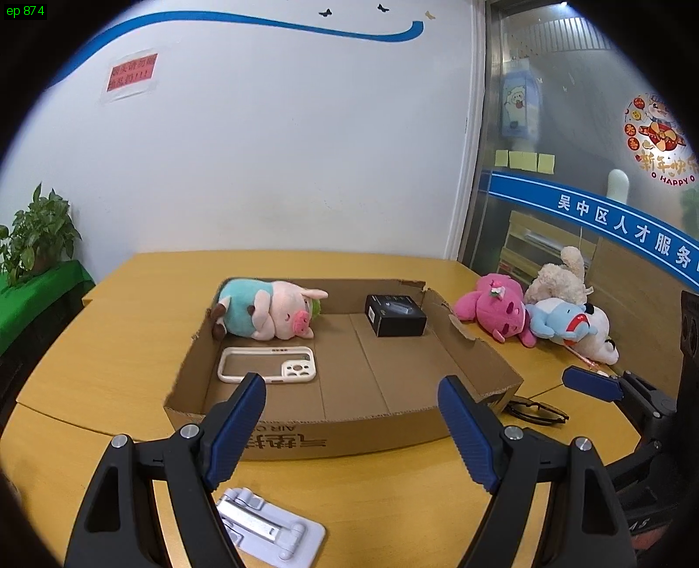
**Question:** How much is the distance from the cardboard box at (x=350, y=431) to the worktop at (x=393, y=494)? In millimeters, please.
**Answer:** 97

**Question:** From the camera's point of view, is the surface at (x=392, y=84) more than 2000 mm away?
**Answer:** No

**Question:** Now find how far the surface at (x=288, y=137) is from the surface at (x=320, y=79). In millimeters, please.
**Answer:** 250

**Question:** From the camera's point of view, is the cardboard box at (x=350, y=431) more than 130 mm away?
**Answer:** Yes

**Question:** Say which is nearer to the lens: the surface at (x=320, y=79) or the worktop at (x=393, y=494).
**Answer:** worktop at (x=393, y=494)

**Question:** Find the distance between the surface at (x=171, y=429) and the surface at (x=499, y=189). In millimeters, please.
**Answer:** 1265

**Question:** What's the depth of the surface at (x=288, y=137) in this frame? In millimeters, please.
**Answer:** 777

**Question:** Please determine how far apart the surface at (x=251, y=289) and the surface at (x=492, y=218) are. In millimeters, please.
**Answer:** 1032

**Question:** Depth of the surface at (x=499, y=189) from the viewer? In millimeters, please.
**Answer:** 941

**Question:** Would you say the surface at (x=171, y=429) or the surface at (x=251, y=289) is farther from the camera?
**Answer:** surface at (x=251, y=289)

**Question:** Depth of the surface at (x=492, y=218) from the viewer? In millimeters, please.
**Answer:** 1014

